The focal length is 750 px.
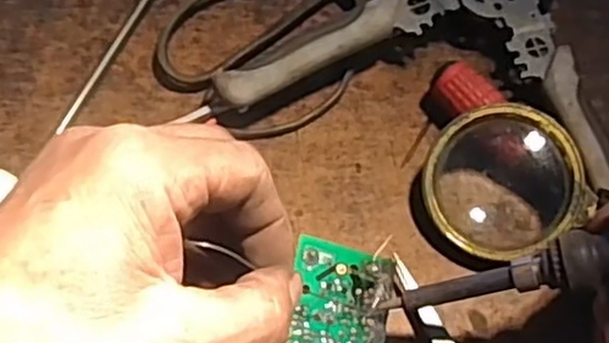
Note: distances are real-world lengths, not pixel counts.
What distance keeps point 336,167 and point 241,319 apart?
0.455 feet

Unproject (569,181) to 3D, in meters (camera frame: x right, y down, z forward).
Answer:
(0.115, 0.004, 0.317)

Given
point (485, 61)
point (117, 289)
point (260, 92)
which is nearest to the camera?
point (117, 289)

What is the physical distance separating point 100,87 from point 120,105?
0.015 m

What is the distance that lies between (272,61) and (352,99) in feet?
0.153

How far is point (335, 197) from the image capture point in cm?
34.3

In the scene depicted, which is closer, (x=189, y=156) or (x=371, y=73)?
(x=189, y=156)

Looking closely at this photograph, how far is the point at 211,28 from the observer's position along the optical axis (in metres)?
0.395

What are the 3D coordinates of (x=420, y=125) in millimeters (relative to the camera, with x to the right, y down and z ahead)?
(57, -22, 362)

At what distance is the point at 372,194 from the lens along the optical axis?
1.124ft

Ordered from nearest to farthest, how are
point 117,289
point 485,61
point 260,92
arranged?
point 117,289 < point 260,92 < point 485,61

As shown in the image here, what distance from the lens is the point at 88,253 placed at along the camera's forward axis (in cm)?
20.8

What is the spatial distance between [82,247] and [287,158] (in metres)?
0.157

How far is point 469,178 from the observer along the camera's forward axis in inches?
13.65

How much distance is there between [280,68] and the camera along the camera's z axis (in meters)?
0.347

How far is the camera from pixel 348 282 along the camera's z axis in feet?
0.964

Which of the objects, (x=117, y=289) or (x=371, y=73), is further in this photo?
(x=371, y=73)

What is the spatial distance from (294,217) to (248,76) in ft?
0.219

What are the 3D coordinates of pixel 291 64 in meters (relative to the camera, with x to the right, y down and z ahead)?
(-0.005, -0.048, 0.349)

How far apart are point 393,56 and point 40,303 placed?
0.769 ft

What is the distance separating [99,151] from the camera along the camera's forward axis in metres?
0.218

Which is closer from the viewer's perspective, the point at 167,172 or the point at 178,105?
the point at 167,172

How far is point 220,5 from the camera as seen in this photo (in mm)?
403
